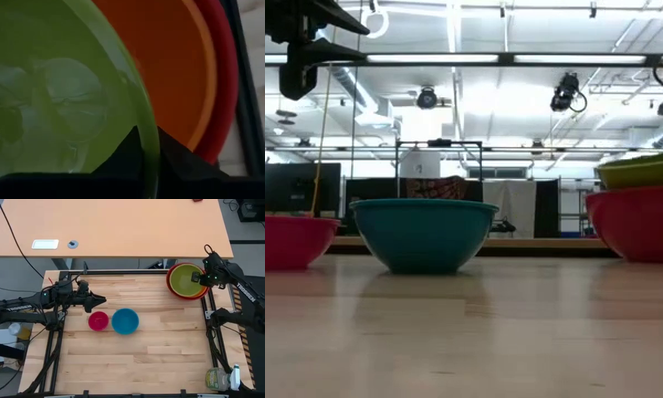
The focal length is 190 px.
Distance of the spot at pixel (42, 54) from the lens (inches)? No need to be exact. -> 5 inches.
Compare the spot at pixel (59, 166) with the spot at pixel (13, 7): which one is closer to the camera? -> The spot at pixel (13, 7).
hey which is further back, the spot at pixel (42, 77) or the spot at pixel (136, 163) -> The spot at pixel (42, 77).
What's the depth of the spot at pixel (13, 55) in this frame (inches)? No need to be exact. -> 5 inches.
